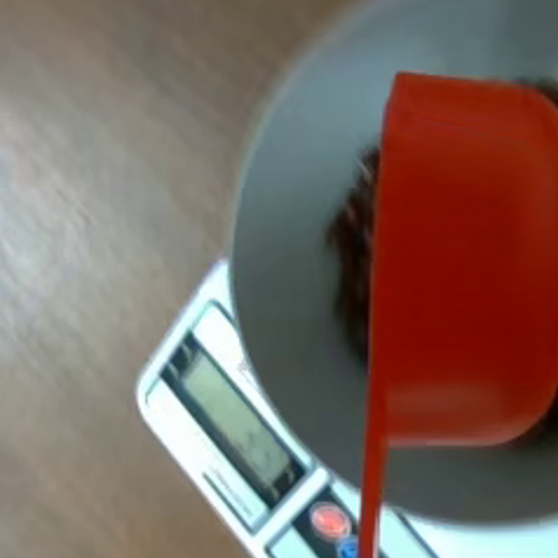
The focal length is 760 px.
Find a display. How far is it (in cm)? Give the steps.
Location: (256, 444)
Edge pixels: (191, 364), (279, 474)
Size in pixels = √((279 - 191)² + (474 - 364)²) = 141 px
True size ≈ 5.1 cm
Distance from the camera = focal length × true size / size in pixels = 760 × 5.1 / 141 = 27.5 cm
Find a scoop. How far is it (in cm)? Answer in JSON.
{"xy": [474, 277], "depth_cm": 8.6}
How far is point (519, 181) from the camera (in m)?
0.087
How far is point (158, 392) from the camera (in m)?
0.285
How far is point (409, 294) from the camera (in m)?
0.085
